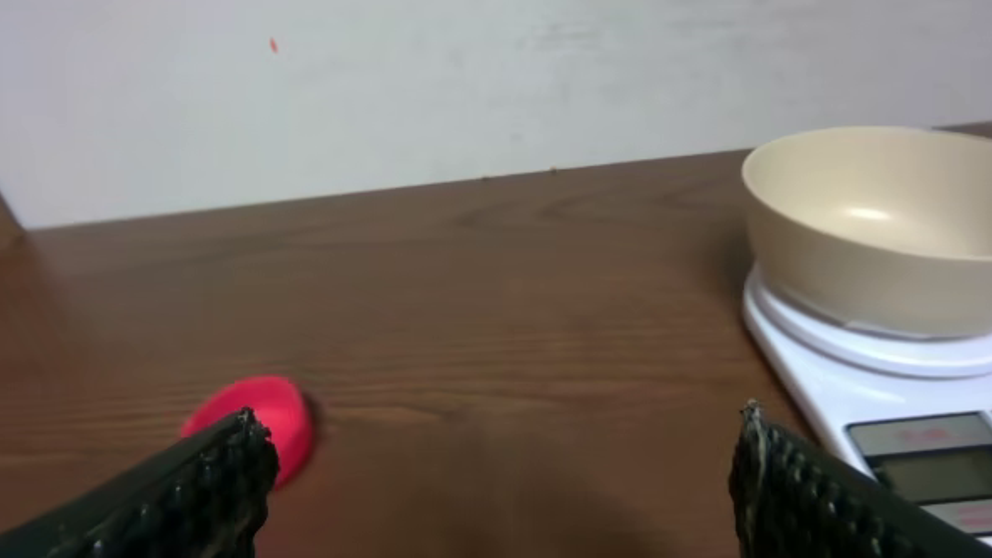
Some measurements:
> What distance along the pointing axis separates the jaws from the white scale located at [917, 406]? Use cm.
13.6 cm
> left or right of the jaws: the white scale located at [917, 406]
right
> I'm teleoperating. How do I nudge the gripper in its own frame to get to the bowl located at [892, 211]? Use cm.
right 25.9 cm, then down 6.0 cm, then forward 26.9 cm
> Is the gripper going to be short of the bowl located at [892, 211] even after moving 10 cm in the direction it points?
yes
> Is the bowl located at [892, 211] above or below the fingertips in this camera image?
above
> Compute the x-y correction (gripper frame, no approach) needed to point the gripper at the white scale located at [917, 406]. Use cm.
right 20.3 cm, then down 11.1 cm
